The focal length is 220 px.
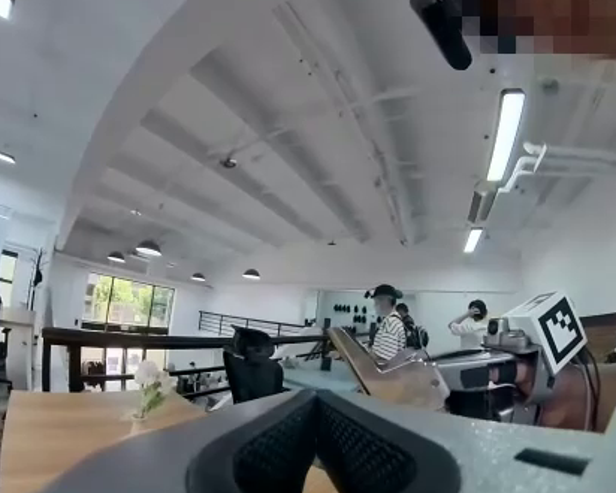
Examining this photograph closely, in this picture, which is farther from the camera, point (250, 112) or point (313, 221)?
point (313, 221)

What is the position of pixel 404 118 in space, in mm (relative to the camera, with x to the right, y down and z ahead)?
(1109, -1525, 2420)

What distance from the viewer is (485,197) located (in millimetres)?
2366

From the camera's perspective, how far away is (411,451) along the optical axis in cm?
4.3

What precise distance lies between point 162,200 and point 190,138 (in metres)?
1.96

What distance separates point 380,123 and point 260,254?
16.386 ft

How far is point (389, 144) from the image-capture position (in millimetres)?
2776

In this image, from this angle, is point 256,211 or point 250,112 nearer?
point 250,112

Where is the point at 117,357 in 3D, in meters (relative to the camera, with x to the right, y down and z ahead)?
(-5.811, 3.152, 5.073)

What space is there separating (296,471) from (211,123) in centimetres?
369.9

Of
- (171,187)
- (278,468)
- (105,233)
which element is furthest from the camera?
(105,233)

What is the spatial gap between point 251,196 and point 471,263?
5.35 m

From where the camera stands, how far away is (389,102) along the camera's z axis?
7.405 feet

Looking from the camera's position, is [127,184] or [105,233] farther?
[105,233]

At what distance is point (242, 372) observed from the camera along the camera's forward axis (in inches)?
44.19

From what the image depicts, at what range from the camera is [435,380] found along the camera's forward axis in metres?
0.16

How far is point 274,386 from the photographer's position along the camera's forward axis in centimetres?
100.7

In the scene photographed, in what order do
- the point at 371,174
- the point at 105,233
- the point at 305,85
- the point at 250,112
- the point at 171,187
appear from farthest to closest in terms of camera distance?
the point at 105,233 → the point at 171,187 → the point at 371,174 → the point at 250,112 → the point at 305,85

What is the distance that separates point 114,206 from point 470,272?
28.404 feet

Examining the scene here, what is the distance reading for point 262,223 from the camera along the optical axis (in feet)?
19.08

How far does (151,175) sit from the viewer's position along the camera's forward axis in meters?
3.93

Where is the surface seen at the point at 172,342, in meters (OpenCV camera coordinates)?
(-0.848, 0.576, 1.194)

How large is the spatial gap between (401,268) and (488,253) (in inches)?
88.32
